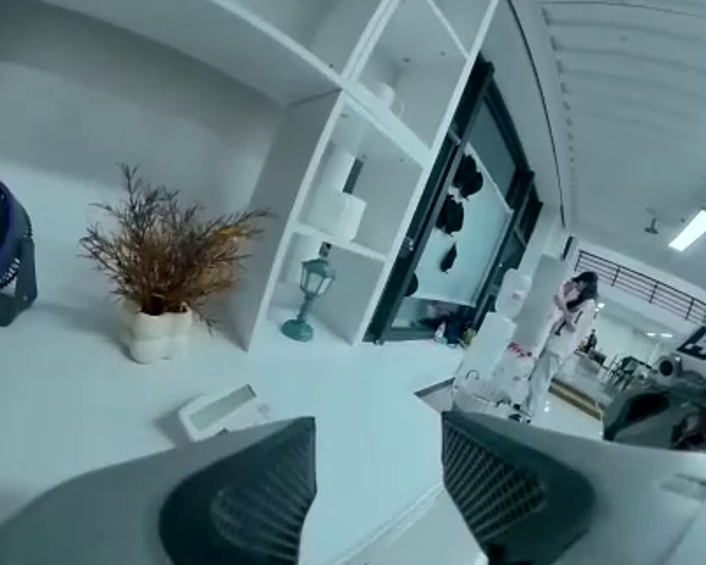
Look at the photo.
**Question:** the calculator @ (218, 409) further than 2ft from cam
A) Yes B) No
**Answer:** B

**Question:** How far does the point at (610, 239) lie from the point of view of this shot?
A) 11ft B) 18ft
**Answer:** A

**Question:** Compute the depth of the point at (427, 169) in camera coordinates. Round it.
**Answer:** 2ft.

